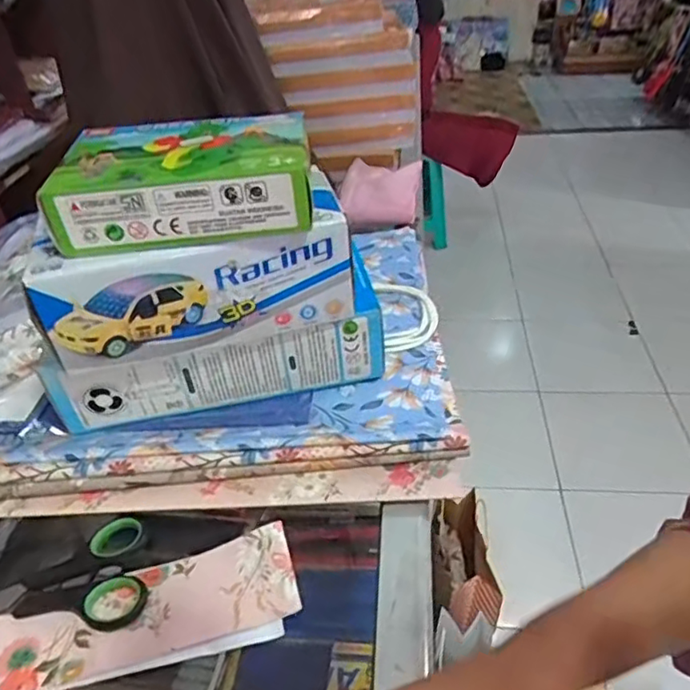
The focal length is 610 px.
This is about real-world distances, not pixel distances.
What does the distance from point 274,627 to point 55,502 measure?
18.0 centimetres

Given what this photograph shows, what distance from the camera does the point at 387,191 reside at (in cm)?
63.0

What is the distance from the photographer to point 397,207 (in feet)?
2.120

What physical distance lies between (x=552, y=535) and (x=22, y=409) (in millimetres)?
1589

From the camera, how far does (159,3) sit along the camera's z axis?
540mm

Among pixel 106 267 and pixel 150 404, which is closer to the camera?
pixel 106 267

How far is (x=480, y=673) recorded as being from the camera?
0.793 feet

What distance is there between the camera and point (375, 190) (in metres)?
0.640

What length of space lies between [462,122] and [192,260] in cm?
212.3

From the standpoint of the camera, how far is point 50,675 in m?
0.320

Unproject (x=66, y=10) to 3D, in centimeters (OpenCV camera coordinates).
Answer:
(-24.6, -29.7, 53.8)

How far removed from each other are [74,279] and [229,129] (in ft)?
0.429

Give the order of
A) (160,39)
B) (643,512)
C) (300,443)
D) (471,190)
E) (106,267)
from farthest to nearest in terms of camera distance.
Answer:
(471,190) → (643,512) → (160,39) → (300,443) → (106,267)

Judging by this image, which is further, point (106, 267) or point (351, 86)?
point (351, 86)

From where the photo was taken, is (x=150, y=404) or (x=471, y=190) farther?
(x=471, y=190)

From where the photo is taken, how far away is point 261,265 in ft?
1.226

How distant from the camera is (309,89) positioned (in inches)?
32.65

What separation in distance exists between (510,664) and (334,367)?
0.242m

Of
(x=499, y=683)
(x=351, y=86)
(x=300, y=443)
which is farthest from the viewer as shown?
(x=351, y=86)

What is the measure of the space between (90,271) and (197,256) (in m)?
0.062

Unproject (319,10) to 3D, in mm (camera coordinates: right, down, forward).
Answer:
(-31, -404, 734)

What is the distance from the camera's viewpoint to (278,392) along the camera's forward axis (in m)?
0.454

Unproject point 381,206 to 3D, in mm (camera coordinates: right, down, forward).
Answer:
(38, -145, 637)
